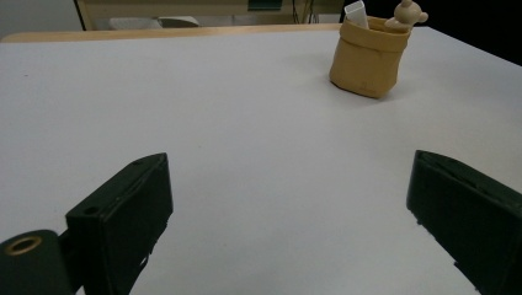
**Question:** Give me the width of the tan pouch, please. Use centimetres.
**Answer:** 7.1

**Question:** Checking: how far is the tan pouch from my camera right now in centimetres?
**Answer:** 29.3

